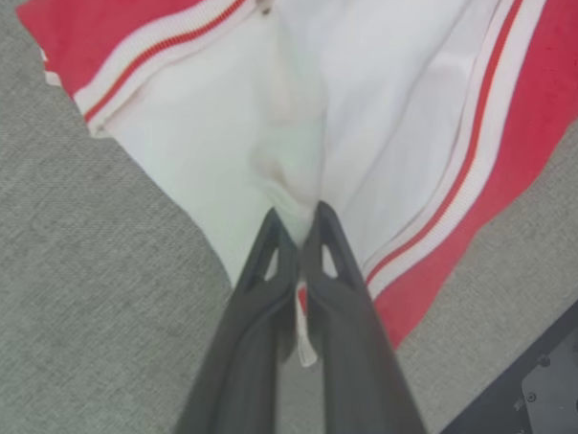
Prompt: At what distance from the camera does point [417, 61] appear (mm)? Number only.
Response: 159

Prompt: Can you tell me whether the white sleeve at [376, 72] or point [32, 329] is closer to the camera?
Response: white sleeve at [376, 72]

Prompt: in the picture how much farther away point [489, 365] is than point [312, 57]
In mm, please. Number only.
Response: 46

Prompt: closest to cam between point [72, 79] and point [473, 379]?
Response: point [72, 79]

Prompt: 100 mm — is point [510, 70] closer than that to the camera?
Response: No.

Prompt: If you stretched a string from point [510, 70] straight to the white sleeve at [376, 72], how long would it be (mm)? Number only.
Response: 55

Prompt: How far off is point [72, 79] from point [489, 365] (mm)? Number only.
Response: 207

